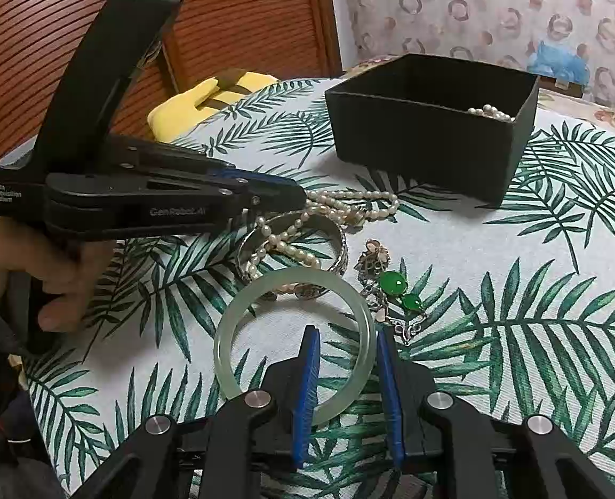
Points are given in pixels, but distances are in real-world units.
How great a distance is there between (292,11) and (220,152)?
1.091m

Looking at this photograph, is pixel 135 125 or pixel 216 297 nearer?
pixel 216 297

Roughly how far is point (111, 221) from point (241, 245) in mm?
90

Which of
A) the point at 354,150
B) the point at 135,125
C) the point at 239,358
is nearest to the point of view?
the point at 239,358

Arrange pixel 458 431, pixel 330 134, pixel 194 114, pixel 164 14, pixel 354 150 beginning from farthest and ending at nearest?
pixel 194 114
pixel 330 134
pixel 354 150
pixel 164 14
pixel 458 431

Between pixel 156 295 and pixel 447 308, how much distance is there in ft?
0.541

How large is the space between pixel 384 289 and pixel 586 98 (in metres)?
2.147

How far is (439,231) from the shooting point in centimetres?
17.2

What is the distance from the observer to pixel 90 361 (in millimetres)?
161

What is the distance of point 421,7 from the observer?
1.569 metres

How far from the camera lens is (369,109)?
19.2cm

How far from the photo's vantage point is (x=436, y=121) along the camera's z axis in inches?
6.55

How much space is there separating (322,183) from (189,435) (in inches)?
7.41

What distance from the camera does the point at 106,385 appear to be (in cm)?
14.6

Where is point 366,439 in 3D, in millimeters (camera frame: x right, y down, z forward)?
(20, 71, 107)

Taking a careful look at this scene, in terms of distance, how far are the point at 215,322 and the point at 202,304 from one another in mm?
16

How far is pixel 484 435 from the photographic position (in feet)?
0.191

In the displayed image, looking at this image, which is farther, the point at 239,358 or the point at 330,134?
the point at 330,134

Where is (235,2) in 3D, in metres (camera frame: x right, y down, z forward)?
(-0.263, -0.799, 0.831)

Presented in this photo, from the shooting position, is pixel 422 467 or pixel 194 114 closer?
pixel 422 467

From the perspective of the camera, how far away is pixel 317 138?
28.4cm

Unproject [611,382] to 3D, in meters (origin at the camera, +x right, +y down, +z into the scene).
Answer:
(0.127, 0.058, 0.086)

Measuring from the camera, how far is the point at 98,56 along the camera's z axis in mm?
89
